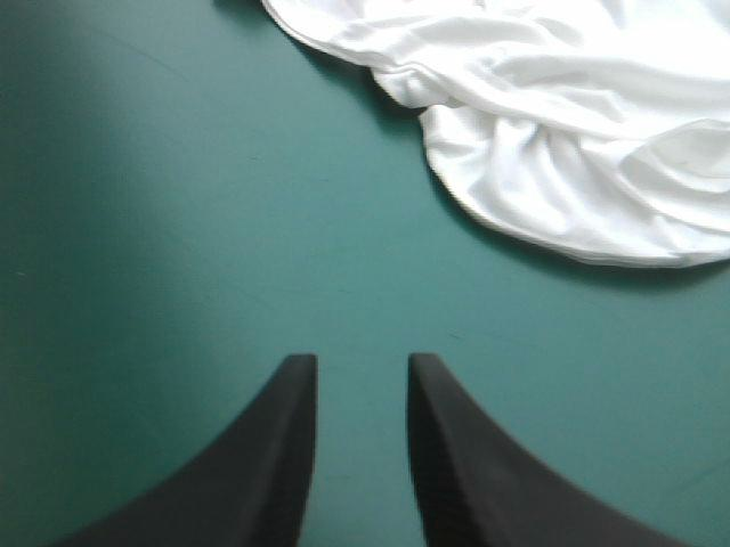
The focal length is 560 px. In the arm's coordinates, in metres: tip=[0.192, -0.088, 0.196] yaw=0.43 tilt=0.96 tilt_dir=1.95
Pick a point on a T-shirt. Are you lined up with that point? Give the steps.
T-shirt: pixel (548, 115)
Where the gripper would land if lowered vertically: (347, 503)
Error right in the picture ≈ 0.112 m
Error up in the picture ≈ 0.194 m
Picture right, in the arm's axes = (cos(yaw), sin(yaw)) = (cos(0.43), sin(0.43)) = (0.909, 0.417)
Picture up, in the arm's axes = (-sin(yaw), cos(yaw)) = (-0.417, 0.909)
Move = error right × picture right + error up × picture up = 0.112 × (0.909, 0.417) + 0.194 × (-0.417, 0.909) = (0.021, 0.223) m
New position = tip + move = (0.192, -0.088) + (0.021, 0.223) = (0.213, 0.135) m
Distance to move = √(0.021² + 0.223²) = 0.224 m
Lined up (within 0.02 m)? 0.224 ≥ 0.02, so no
